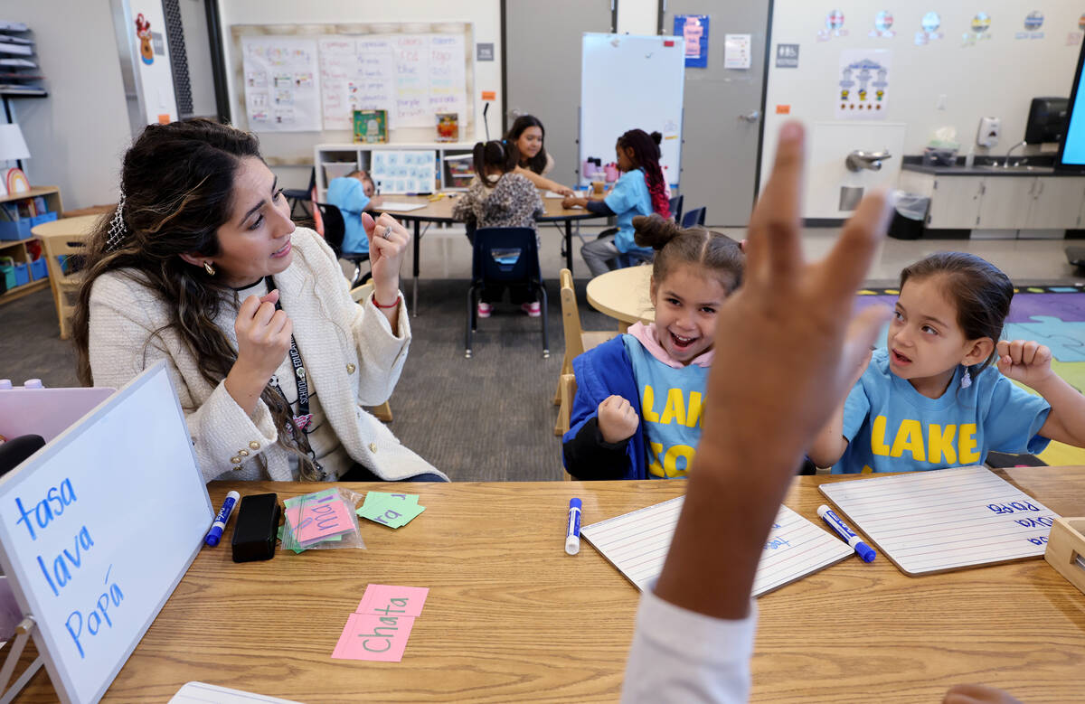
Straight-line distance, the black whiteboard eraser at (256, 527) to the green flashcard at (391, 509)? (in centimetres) roughly 15.7 cm
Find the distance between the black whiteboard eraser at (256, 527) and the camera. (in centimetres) roughly 96.9 cm
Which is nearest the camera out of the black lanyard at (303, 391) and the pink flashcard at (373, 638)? the pink flashcard
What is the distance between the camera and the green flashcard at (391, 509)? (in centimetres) roughly 103.3 cm
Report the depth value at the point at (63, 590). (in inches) roughly 29.2 in
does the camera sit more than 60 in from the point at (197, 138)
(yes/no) no
